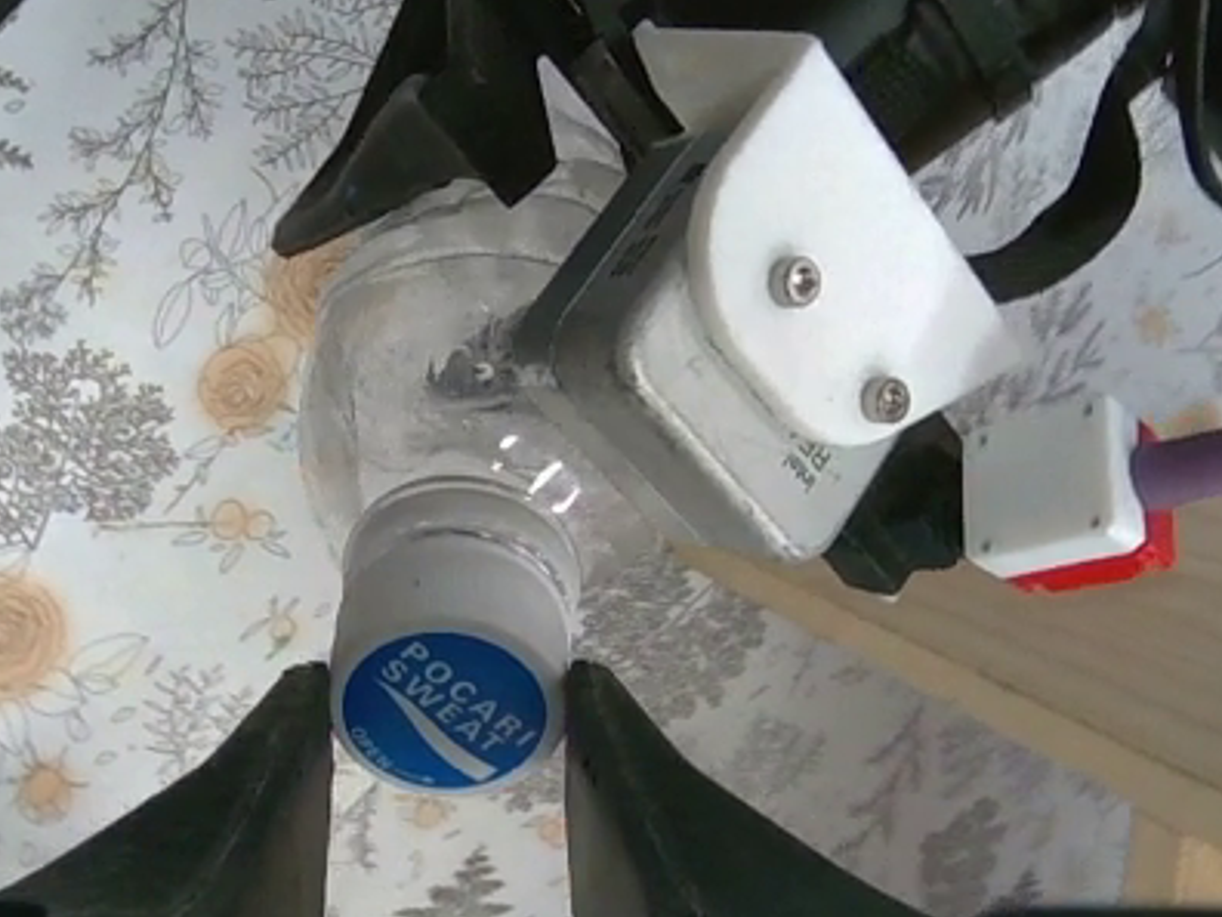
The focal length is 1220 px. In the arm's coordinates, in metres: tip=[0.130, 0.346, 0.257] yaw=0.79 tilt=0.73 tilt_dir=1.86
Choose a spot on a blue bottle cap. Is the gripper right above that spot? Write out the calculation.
Blue bottle cap: pixel (445, 702)
Going straight down, the gripper lands at: (452, 691)
Gap right in the picture ~ -0.005 m
Gap up in the picture ~ 0.004 m
Picture right, in the arm's axes = (cos(yaw), sin(yaw)) = (cos(0.79), sin(0.79)) = (0.704, 0.710)
Picture up, in the arm's axes = (-sin(yaw), cos(yaw)) = (-0.710, 0.704)
Move = gap right * picture right + gap up * picture up = -0.005 * (0.704, 0.710) + 0.004 * (-0.710, 0.704) = (-0.006, -0.001) m
Goal = tip + move = (0.130, 0.346) + (-0.006, -0.001) = (0.124, 0.345) m
Length of the move = sqrt((-0.006)**2 + (-0.001)**2) = 0.006 m
Lined up (within 0.02 m)? 0.006 < 0.02, so yes
